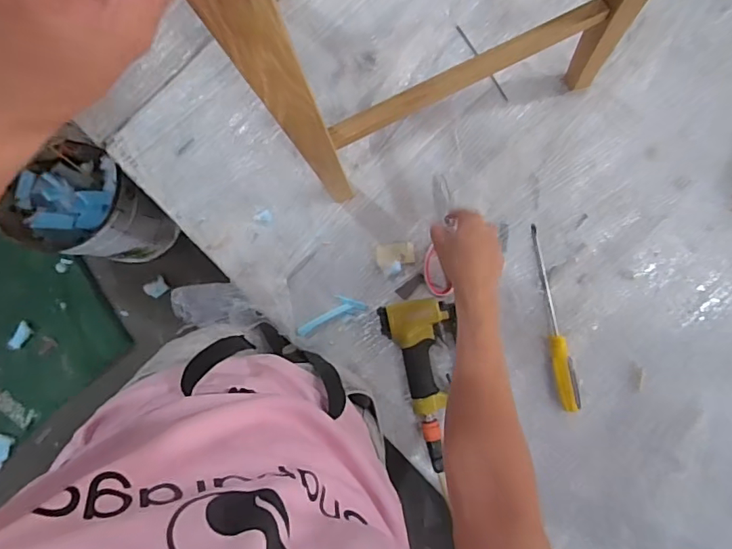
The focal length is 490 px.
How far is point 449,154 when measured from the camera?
0.776 meters

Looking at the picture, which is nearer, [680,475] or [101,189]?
[680,475]

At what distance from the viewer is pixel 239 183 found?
2.649 feet

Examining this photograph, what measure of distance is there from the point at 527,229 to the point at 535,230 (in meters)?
0.012

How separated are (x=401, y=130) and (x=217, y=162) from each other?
0.302 metres

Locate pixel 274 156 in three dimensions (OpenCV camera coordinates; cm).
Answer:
(-14.5, -19.1, 79.8)

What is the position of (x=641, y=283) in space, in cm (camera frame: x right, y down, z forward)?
(43.7, 1.4, 73.9)

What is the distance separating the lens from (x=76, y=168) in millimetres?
1217

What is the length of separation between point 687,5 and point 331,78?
23.76 inches

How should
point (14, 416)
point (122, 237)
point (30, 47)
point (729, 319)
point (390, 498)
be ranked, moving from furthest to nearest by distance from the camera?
point (14, 416), point (122, 237), point (729, 319), point (390, 498), point (30, 47)

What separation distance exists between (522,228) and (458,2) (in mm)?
388

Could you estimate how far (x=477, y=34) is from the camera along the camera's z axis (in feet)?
2.589

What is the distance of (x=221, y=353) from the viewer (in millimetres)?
511

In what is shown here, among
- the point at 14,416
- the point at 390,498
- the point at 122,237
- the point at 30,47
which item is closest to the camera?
the point at 30,47

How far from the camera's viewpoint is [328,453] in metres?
0.412

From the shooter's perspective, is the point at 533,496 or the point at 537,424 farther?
the point at 537,424

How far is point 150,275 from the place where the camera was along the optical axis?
4.572 ft

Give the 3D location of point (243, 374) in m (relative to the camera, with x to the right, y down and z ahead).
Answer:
(-0.124, 0.103, 0.522)

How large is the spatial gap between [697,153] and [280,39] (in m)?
0.730

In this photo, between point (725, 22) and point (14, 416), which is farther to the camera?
point (14, 416)

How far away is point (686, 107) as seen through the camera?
0.752 m

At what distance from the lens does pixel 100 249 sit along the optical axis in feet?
3.792

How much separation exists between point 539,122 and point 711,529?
27.36 inches
